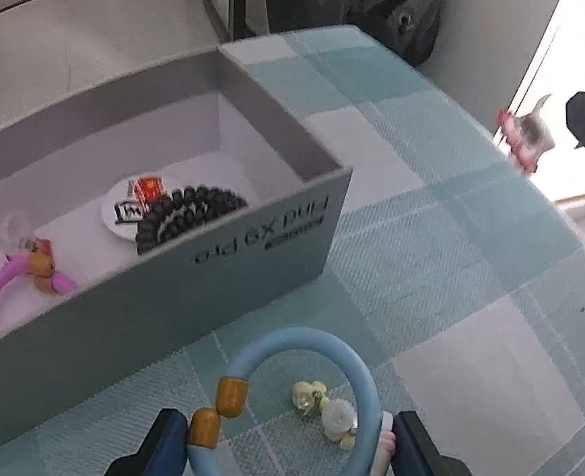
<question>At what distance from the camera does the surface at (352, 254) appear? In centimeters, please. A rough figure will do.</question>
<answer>19 cm</answer>
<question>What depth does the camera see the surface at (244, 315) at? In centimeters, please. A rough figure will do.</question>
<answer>16 cm</answer>
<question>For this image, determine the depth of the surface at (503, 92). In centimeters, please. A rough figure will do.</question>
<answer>41 cm</answer>
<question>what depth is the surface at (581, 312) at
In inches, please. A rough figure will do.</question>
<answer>7 in</answer>
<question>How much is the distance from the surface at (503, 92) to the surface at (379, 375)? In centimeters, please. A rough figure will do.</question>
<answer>40 cm</answer>
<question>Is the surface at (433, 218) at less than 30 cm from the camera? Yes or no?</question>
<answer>yes</answer>
